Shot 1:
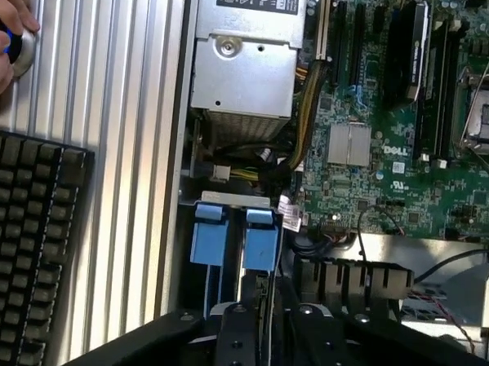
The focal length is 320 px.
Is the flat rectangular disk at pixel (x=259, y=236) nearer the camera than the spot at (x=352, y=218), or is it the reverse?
The flat rectangular disk at pixel (x=259, y=236)

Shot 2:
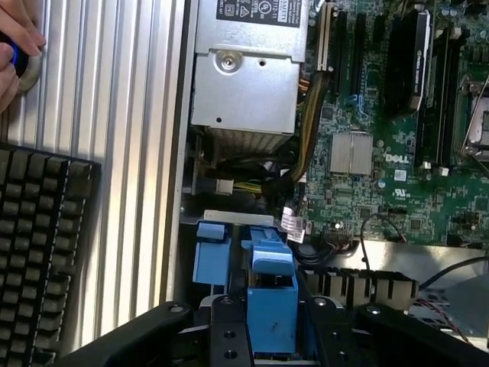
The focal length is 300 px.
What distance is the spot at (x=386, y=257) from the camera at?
0.345 m

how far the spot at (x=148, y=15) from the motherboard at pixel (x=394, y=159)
0.325 m

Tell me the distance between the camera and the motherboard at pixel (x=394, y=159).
0.332 m

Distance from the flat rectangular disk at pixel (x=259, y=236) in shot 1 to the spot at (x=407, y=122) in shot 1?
0.245 m

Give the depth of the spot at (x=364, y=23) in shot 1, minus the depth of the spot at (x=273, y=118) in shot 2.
0.167 m

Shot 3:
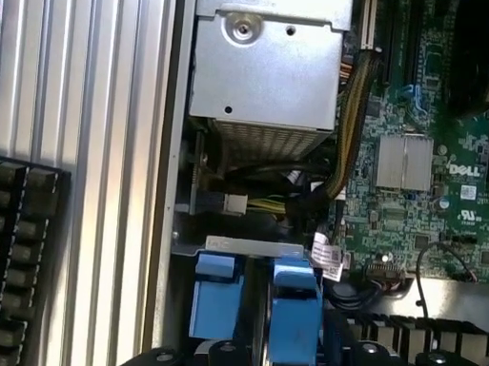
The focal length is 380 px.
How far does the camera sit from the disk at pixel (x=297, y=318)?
0.151 m

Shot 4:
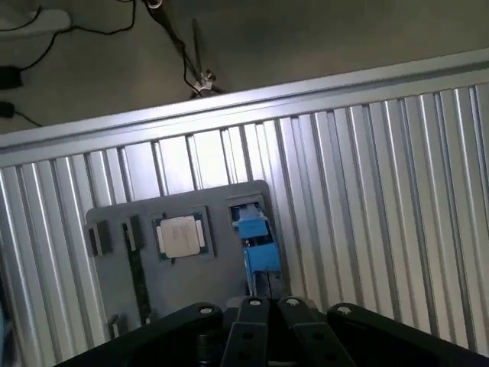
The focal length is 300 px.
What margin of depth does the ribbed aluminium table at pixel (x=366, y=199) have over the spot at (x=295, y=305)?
0.229 m

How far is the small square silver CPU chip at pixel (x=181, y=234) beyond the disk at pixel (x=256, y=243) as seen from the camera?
0.135 m

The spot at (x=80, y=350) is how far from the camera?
0.346 m

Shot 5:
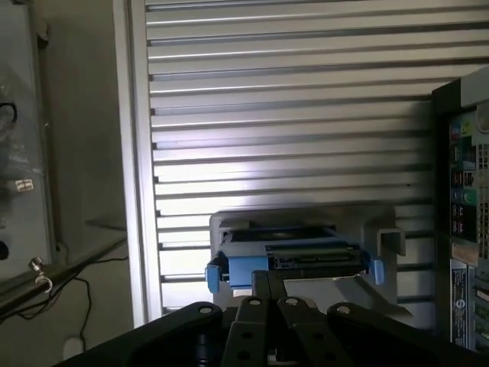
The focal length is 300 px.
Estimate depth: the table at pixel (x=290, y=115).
0.349 m

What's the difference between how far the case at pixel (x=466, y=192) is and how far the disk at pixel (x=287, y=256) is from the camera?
0.100 m

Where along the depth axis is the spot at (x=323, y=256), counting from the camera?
0.204 m

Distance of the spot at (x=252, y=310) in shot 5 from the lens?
0.102 m

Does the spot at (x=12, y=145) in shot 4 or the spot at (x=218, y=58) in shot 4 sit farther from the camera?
The spot at (x=218, y=58) in shot 4

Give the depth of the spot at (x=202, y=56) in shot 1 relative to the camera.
0.198 m

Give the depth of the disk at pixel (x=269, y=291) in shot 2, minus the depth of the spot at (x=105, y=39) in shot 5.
-1.058 m

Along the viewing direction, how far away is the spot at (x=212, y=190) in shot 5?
0.356 m

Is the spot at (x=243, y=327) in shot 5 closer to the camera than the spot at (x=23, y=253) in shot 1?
Yes

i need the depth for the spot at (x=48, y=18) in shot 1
0.361 m

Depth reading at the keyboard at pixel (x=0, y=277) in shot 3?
0.297 m

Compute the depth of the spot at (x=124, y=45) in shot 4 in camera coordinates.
1.140 m

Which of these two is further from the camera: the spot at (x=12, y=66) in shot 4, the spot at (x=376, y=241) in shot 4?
The spot at (x=12, y=66) in shot 4

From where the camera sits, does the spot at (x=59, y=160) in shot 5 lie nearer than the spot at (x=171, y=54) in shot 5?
No

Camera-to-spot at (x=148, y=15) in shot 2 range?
0.346 m

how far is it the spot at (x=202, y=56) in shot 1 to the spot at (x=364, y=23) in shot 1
0.236 m

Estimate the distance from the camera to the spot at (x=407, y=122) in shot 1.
0.353 m

